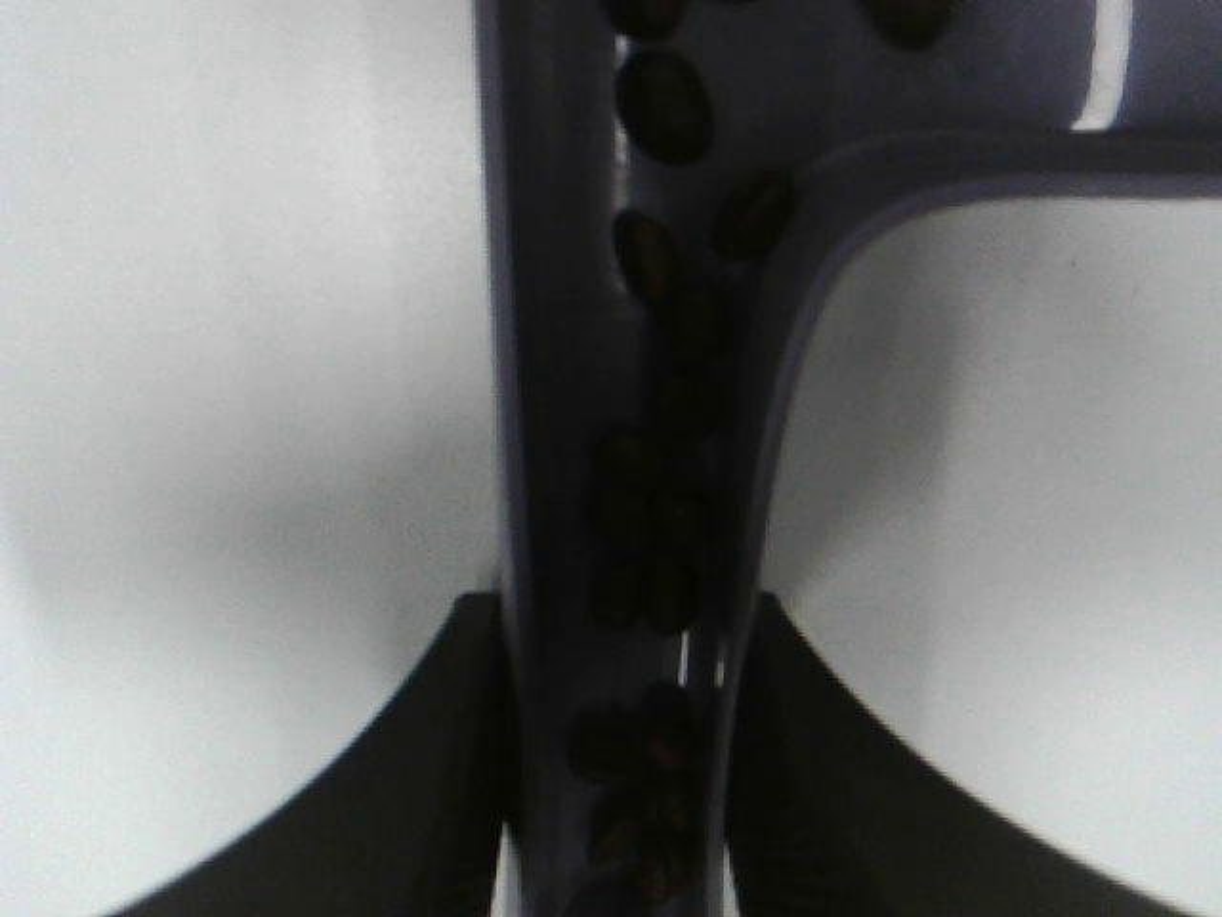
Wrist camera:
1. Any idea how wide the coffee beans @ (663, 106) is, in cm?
1.1 cm
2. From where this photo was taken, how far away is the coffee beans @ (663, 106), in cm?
10.6 cm
